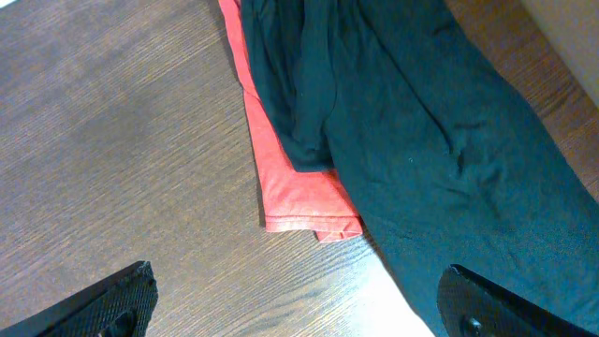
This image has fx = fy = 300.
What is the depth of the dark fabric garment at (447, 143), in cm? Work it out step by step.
True size ~ 19.8 cm
Endpoints: (361, 215), (513, 89)
Size in the image = sqrt((513 - 361)**2 + (215 - 89)**2) = 197 px
Depth = focal length * true size / size in the image = 300 * 19.8 / 197 = 30.2 cm
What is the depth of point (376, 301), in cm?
30.4
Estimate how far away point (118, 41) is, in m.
0.317
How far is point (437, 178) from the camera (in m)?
0.290
